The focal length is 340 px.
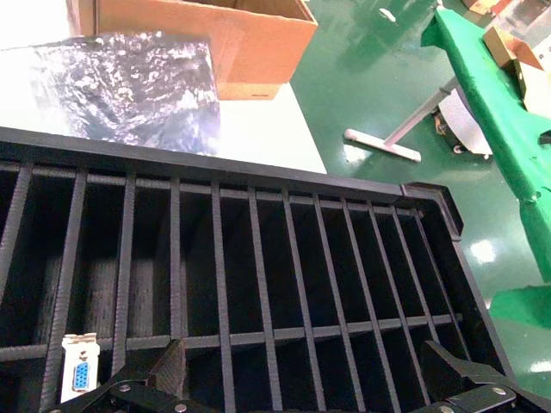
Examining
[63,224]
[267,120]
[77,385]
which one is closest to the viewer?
[77,385]

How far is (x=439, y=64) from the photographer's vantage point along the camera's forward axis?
2.86m

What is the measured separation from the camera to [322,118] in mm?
1844

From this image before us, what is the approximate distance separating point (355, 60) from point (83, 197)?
236.9 centimetres

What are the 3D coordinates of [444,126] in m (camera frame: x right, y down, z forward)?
(1.101, -0.538, 2.207)

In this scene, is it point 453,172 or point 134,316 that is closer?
point 134,316

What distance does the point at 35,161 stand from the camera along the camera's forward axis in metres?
0.28

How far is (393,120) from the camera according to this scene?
211.3cm

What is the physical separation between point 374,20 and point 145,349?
3.15 meters

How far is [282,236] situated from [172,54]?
0.893ft

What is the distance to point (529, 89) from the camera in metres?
1.20

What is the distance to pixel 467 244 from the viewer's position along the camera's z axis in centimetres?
180.8

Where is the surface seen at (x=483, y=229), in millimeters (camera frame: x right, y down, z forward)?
(1197, 121, 1945)

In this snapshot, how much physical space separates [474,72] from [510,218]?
138.4cm

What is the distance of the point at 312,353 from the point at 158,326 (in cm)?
15.6

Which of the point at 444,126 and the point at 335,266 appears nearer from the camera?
the point at 335,266

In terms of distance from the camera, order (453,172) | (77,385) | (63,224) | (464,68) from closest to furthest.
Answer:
(77,385) < (63,224) < (464,68) < (453,172)

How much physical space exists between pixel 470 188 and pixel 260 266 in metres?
2.16

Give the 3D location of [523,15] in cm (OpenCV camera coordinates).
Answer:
(342.6, -269.0, 465.8)

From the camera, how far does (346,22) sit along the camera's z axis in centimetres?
254.4

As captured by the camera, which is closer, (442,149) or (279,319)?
(279,319)

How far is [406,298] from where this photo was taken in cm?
39.3

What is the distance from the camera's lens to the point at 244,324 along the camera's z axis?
33.3cm
